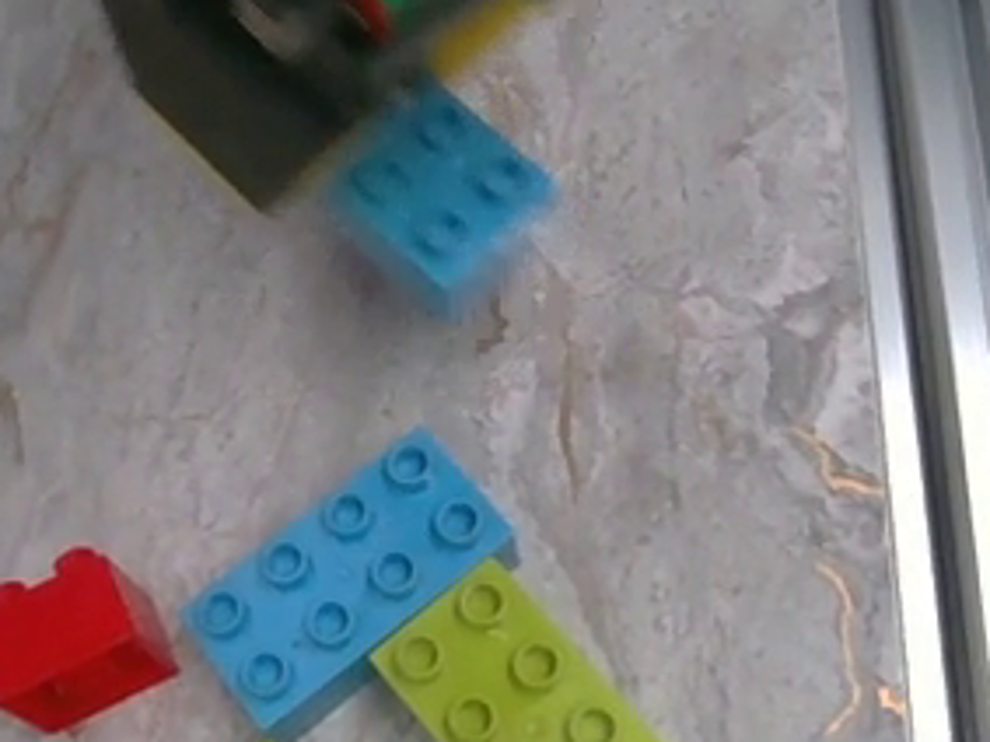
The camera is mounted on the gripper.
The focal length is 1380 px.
Query: In a left-right mirrored copy of the photo, which side of the lime brick at 543,733 is the blue eight-stud brick at 344,582 on, right or left?
Result: Right
Query: After rotating the image 180 degrees, does the blue eight-stud brick at 344,582 appear to the left of the loose red brick at 75,635?
Result: Yes
Query: Where should a robot be, right or left of the loose red brick at 75,635, to pull it away from the side edge of the picture it's nearest?
Result: Right
Query: If you scatter-plot the objects' pixel coordinates on matplotlib's default y-up axes without inverting them, which of the small blue brick at 446,197 or the lime brick at 543,733 is plotted higher?
Result: The lime brick
